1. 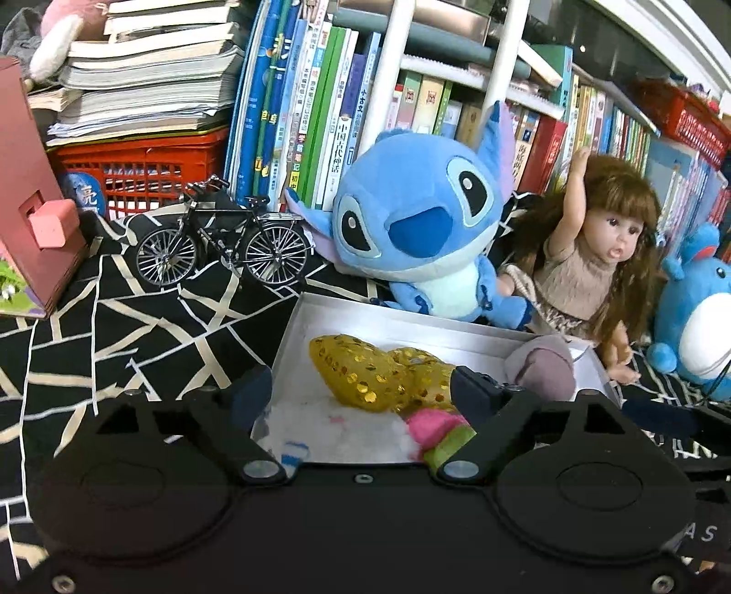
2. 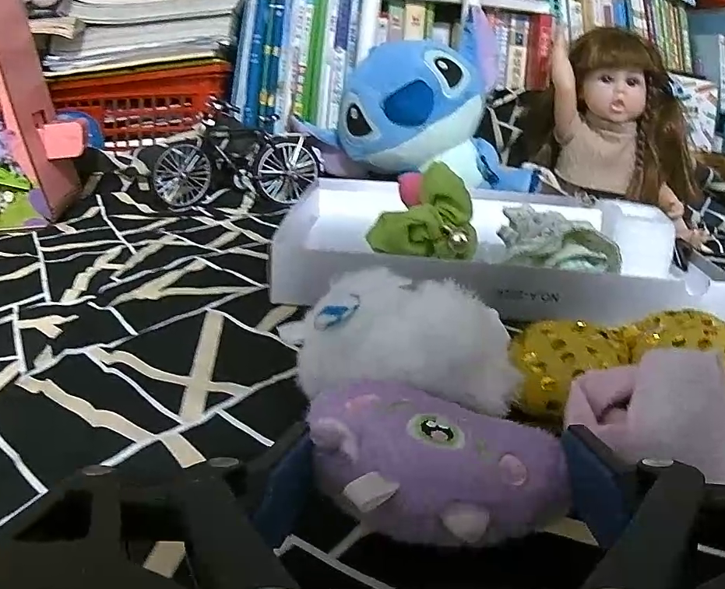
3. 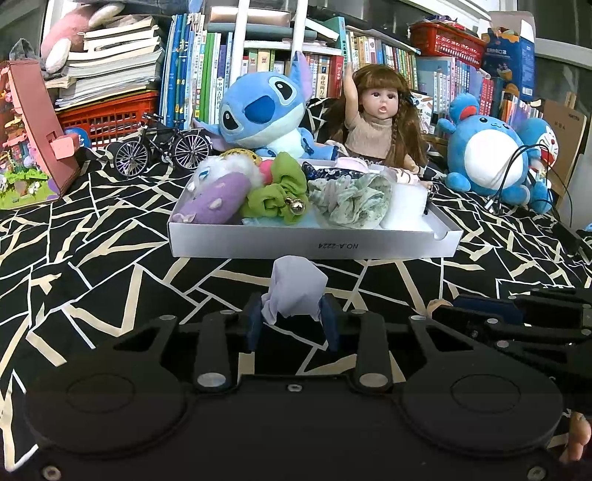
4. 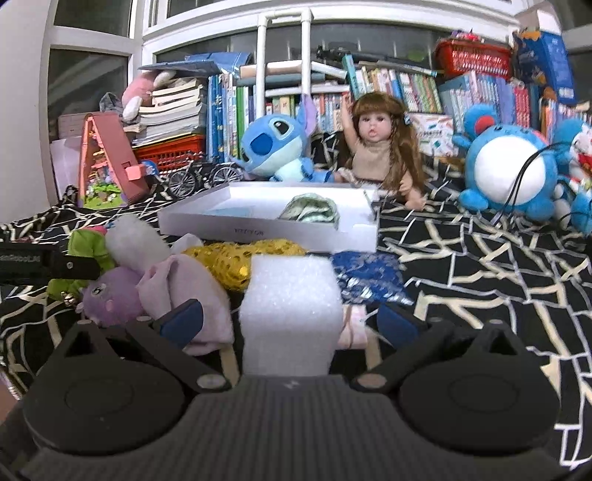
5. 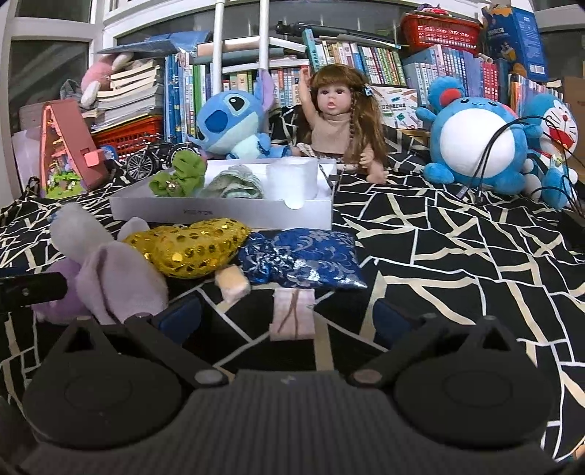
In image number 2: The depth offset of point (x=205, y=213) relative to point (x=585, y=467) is 16.0 inches.
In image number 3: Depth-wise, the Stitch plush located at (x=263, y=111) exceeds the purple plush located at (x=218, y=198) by 6.0 inches.
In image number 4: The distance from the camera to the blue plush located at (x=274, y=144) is 19.9 inches.
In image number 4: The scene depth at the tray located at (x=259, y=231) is 12.6 inches.
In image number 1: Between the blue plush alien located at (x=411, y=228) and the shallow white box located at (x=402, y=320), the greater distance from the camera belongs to the shallow white box.
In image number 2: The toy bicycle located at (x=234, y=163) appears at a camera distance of 22.8 inches.
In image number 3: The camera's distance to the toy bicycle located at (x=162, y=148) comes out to 16.9 inches.
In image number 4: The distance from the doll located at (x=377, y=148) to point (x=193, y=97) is 17.5 inches.
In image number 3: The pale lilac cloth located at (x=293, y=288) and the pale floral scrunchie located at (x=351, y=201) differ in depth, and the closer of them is the pale lilac cloth.
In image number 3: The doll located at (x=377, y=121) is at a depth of 17.9 inches.
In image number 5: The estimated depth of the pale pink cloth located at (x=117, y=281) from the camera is 5.5 inches.
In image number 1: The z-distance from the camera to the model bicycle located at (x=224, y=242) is 12.3 inches.
